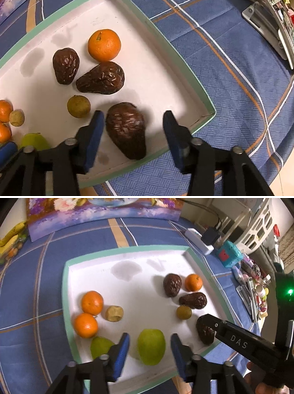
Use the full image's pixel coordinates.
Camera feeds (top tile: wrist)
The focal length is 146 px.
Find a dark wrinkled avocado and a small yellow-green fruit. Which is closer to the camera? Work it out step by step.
Dark wrinkled avocado: pixel (127, 133), depth ~ 11.8 cm
Small yellow-green fruit: pixel (78, 106), depth ~ 14.1 cm
Compare the depths: 11.8 < 14.1
Closer to the camera: dark wrinkled avocado
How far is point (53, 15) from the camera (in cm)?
19.2
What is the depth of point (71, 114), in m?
0.144
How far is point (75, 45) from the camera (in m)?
0.196
